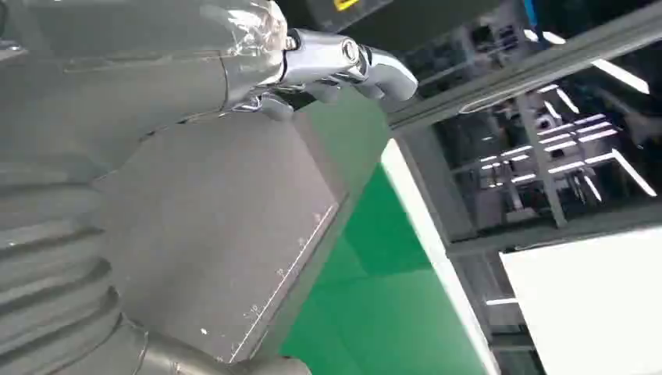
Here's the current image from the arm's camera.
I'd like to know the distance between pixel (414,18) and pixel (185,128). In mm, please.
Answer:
231 millimetres
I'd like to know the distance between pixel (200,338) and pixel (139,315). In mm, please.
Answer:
50 millimetres
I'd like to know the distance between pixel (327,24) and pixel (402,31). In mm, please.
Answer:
77 millimetres
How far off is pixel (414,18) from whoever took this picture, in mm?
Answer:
312 millimetres
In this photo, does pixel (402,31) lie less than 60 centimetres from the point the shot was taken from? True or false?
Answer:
true
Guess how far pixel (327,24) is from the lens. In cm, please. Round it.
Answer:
34 centimetres
